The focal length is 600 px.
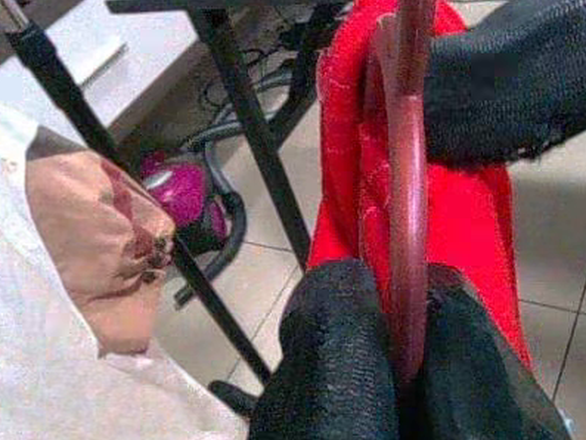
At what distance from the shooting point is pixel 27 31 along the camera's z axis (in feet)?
1.674

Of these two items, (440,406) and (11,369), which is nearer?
(440,406)

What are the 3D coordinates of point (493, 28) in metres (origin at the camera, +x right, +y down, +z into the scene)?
(0.037, -0.035, 0.109)

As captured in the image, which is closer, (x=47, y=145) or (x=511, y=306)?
(x=511, y=306)

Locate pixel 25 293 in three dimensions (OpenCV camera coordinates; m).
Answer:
(-0.200, 0.056, 0.458)

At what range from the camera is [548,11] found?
10.6 cm

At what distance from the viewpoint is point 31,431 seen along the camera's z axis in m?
0.547

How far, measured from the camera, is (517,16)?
10.8cm

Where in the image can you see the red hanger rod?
(408, 183)

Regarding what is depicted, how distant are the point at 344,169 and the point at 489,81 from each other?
0.119 ft

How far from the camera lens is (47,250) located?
17.05 inches

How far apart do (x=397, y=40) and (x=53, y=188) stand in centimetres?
38.3

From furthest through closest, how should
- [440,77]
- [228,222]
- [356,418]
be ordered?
[228,222], [440,77], [356,418]

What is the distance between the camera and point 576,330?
37.29 inches

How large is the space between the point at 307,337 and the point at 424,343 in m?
0.014

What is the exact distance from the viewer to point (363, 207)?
123 mm

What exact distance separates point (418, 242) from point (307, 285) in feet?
0.061

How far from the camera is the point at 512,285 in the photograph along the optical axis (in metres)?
0.131
